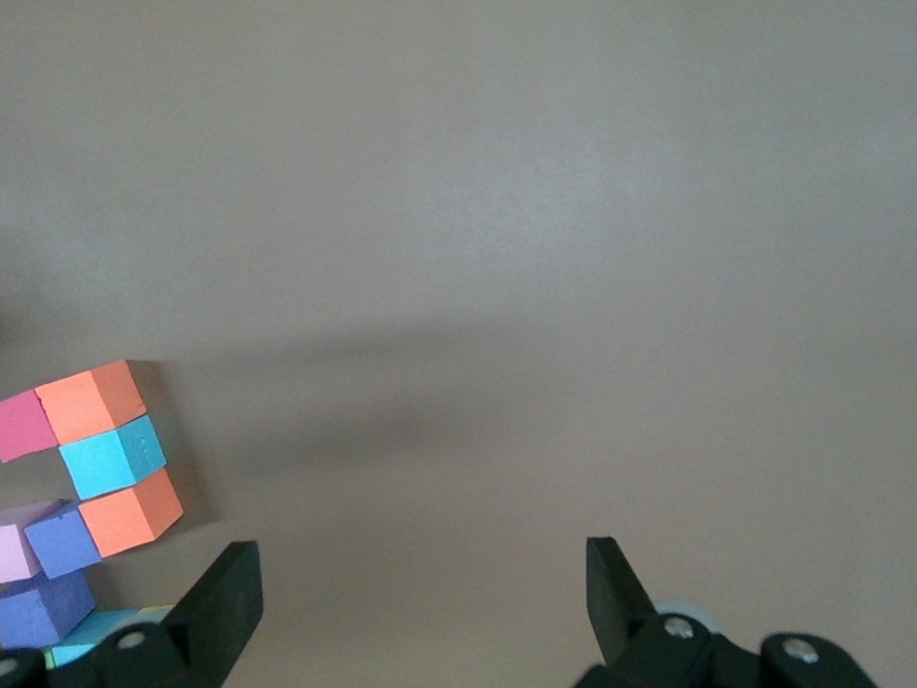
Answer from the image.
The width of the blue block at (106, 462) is 6 cm.
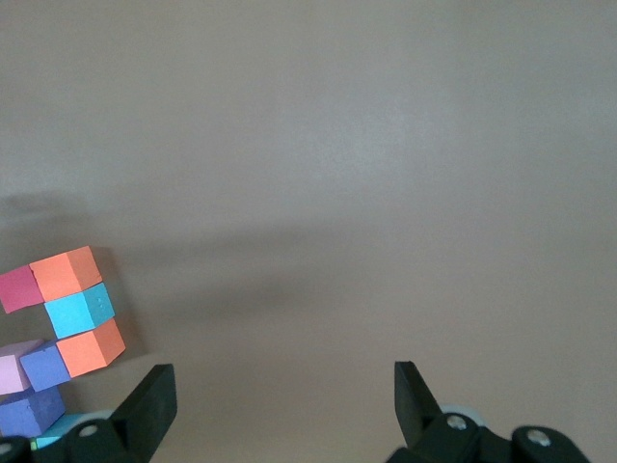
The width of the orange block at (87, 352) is 6 cm.
